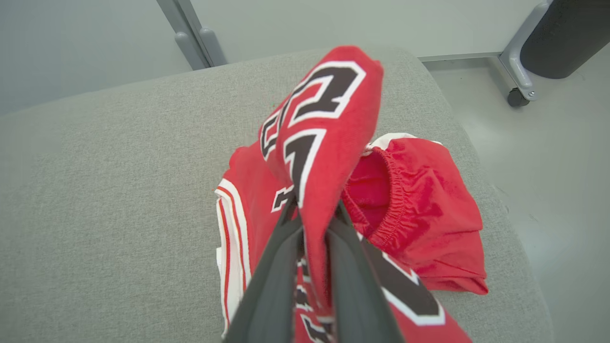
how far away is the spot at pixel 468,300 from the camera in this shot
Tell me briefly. About 0.224 metres.
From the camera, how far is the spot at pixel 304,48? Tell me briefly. About 0.717 metres from the camera.
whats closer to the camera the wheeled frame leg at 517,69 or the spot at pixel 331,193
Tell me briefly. The spot at pixel 331,193 is in front.
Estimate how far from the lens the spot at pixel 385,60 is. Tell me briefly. Its depth is about 0.383 metres.
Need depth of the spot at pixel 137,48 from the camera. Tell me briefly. 0.650 metres, roughly.
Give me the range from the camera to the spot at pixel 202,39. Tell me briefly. 0.664 metres.
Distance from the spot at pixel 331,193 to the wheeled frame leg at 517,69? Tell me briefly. Roughly 1.038 metres.
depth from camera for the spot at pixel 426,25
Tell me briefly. The camera is 0.681 metres from the spot at pixel 426,25.
